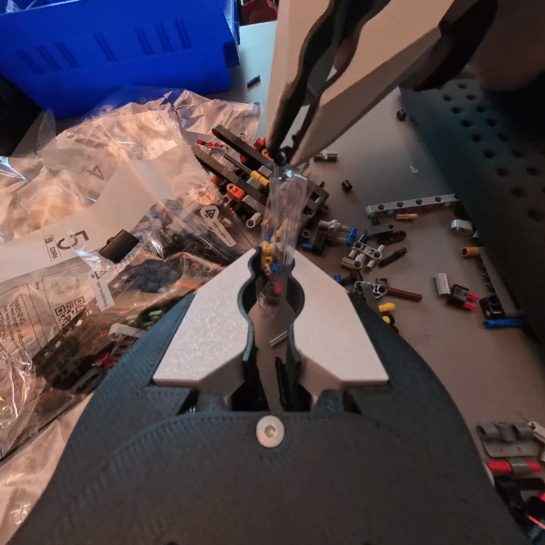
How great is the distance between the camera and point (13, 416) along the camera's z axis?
13.0 centimetres

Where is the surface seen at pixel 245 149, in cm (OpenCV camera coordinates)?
(-2.4, -10.9, 20.3)

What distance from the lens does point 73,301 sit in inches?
5.77

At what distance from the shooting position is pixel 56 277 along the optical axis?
0.154 meters

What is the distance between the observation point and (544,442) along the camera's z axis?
0.123 meters

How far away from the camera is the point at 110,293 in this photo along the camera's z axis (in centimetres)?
15.2

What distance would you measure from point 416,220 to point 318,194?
3.46 inches

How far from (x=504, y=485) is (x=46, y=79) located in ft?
1.828

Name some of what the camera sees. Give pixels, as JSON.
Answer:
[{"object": "black frame assembly", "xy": [236, 165]}, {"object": "grey table", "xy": [427, 354]}]

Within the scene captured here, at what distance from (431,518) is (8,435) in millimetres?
202

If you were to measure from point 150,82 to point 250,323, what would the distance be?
1.244ft

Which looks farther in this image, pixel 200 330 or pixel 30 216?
pixel 30 216

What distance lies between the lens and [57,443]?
12.4 centimetres

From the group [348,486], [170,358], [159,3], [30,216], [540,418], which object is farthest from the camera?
[159,3]

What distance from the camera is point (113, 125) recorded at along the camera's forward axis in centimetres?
25.4

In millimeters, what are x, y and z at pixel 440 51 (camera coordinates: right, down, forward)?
(77, -101, 105)

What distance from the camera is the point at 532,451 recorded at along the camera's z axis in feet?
0.406

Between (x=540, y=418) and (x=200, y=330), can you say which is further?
(x=540, y=418)
